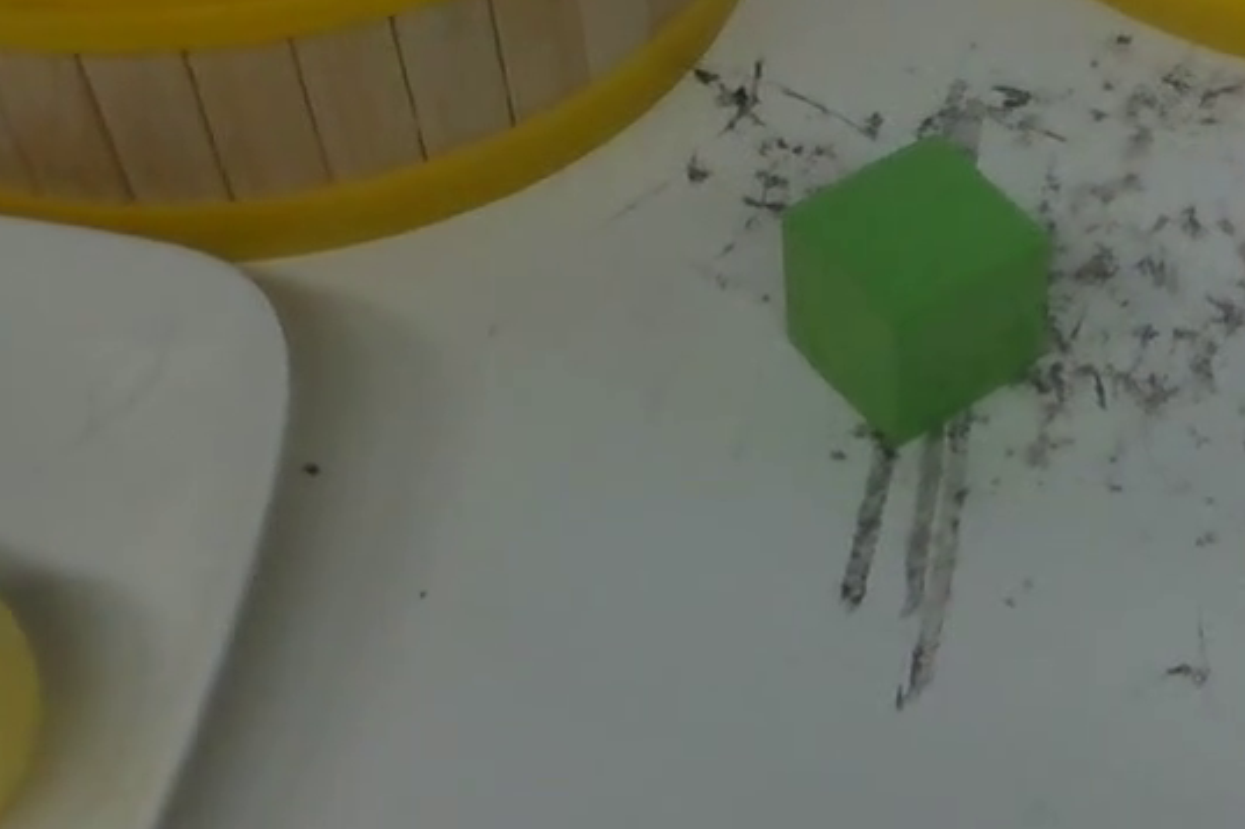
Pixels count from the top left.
Question: Is the width of the green cube at pixel (914, 251) shorter than 2 centimetres? Write 1 for yes and 0 for no.
Answer: 0

Question: State which way the green cube at pixel (914, 251) must move sideways for it to be horizontally centred in the photo.
Answer: left

